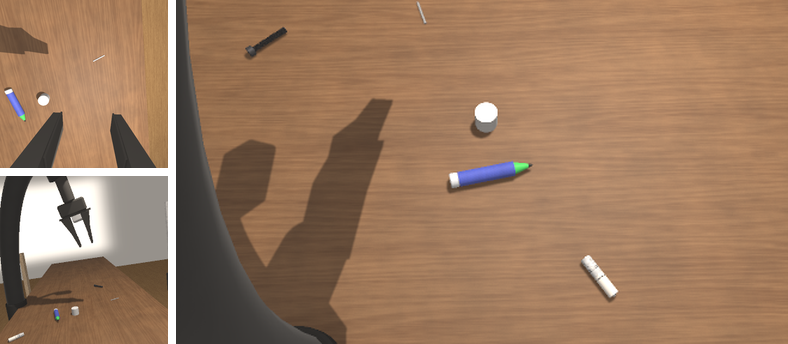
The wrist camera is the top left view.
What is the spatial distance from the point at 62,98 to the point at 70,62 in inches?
3.89

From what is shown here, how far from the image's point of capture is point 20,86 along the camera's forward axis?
1.012 ft

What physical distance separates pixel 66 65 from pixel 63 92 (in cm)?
7.2

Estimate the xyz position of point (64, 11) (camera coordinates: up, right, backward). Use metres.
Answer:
(0.175, -0.045, -0.294)

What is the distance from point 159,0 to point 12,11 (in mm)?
1422

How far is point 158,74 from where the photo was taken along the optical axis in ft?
4.24

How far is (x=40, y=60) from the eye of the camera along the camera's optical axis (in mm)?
305

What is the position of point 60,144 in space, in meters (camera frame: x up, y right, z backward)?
(-0.174, -0.068, -0.354)

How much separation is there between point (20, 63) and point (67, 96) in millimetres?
138

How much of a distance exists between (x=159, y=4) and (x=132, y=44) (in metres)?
1.23

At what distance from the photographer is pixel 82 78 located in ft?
1.08

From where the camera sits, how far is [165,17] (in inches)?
46.81

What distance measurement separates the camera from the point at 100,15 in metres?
0.31

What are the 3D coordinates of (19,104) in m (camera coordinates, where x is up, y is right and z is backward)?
(-0.051, -0.156, -0.307)

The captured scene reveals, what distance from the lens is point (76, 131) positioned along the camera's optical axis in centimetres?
35.5

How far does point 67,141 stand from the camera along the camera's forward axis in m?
0.36

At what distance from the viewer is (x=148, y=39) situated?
1.20 meters
